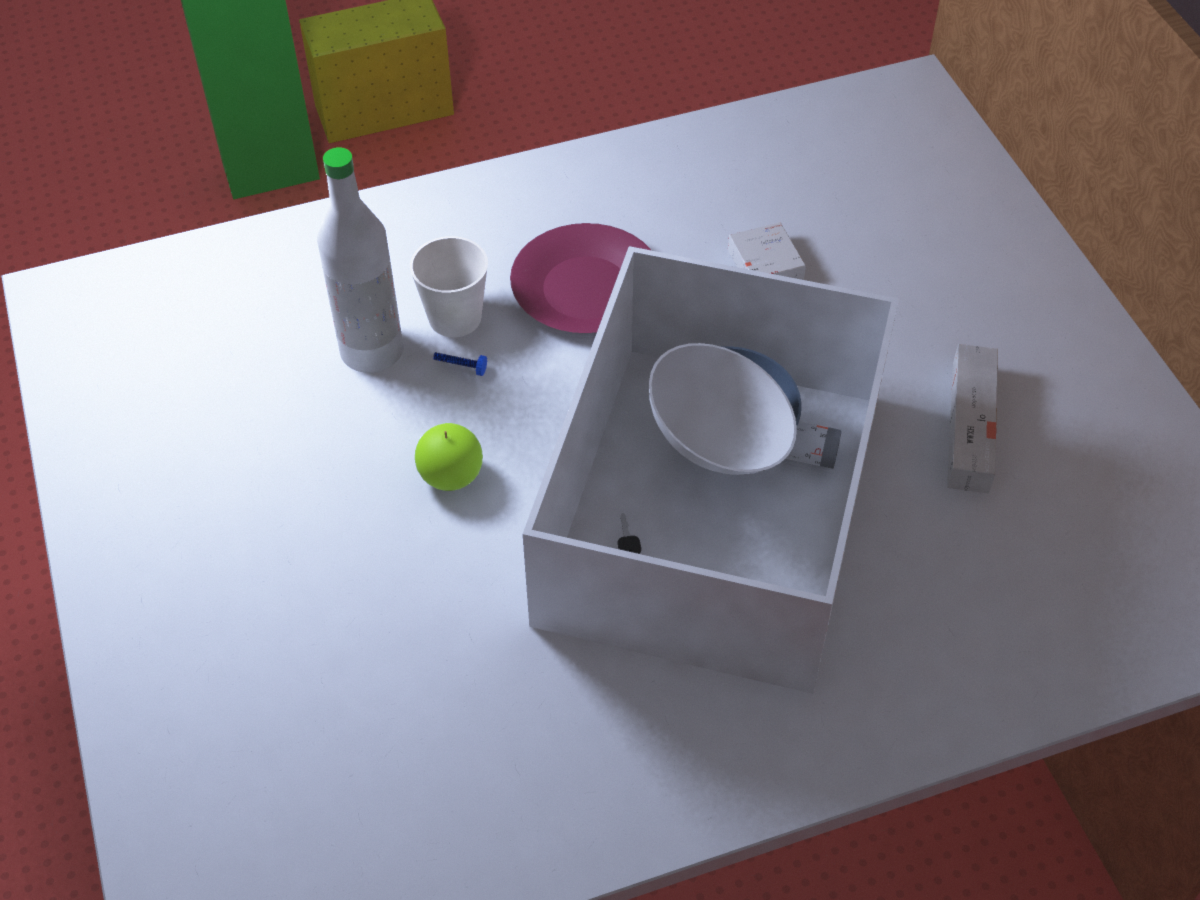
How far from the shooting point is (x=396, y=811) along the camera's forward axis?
60.10 inches

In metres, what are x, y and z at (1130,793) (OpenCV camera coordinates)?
(0.752, 0.487, 2.247)

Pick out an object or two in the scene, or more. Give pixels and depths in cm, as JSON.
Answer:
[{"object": "bottle", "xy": [358, 273], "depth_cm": 173.4}, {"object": "plate", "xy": [571, 274], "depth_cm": 195.6}]

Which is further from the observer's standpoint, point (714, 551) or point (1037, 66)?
point (1037, 66)

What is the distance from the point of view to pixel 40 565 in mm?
2731

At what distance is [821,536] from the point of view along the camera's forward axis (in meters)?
1.72

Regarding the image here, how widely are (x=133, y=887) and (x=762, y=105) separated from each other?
1.28m

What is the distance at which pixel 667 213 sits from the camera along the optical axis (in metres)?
2.03

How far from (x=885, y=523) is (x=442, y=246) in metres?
0.61

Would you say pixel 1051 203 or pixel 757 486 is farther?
pixel 1051 203

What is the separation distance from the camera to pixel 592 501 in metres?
1.75

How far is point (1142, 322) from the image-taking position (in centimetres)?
189.3

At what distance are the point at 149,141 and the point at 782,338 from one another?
2055 millimetres

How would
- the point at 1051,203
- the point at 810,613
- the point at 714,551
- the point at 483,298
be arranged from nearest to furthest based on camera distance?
the point at 810,613 → the point at 714,551 → the point at 483,298 → the point at 1051,203

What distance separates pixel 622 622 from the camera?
159.5 centimetres

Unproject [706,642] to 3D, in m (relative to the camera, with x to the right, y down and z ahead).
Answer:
(0.106, 0.192, 1.581)

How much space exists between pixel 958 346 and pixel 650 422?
37.0 cm

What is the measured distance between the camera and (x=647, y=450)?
1.79 meters
